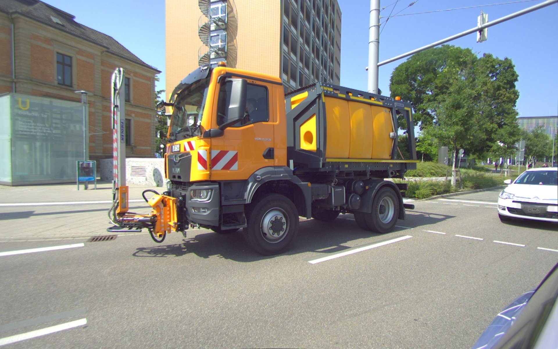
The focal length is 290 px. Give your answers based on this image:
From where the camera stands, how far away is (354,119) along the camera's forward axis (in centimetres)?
606

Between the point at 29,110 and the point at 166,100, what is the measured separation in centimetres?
1265

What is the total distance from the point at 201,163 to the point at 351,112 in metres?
3.35

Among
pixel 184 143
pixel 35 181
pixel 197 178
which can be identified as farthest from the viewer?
pixel 35 181

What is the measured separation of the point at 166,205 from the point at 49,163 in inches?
544

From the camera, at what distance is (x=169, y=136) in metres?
5.88

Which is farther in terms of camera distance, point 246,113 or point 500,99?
point 500,99

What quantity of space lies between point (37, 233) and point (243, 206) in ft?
15.6

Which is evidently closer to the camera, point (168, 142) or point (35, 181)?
point (168, 142)

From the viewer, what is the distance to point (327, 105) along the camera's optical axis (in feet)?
18.3

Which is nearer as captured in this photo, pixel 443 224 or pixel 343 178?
pixel 343 178

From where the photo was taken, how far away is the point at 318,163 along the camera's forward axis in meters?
5.64

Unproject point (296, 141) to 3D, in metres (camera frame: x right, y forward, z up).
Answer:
(0.46, 6.29, 0.63)

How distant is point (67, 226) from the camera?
670 centimetres

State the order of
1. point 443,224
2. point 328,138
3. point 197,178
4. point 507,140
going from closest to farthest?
point 197,178 → point 328,138 → point 443,224 → point 507,140

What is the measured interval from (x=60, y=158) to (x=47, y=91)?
10.4m

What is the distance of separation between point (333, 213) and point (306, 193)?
122 inches

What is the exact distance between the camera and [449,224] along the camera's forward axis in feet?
24.1

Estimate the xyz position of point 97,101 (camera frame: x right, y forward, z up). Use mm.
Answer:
(-15718, 25449, 5881)

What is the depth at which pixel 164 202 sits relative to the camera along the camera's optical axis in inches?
203

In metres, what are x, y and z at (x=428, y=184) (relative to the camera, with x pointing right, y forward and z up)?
(7.40, 13.92, -0.61)

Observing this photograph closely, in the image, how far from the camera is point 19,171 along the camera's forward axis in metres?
13.7

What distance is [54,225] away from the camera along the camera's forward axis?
22.3ft
